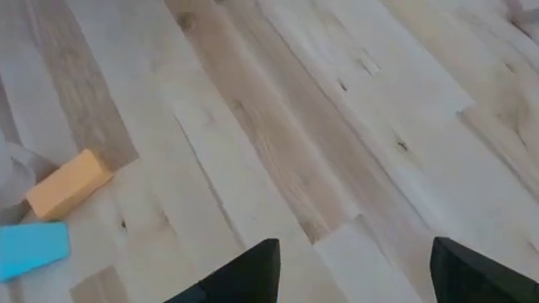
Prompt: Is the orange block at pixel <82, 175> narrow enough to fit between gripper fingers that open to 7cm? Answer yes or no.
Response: Yes

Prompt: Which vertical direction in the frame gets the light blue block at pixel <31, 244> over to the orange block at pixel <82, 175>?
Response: Up

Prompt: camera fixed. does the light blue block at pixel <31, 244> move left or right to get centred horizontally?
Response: Right

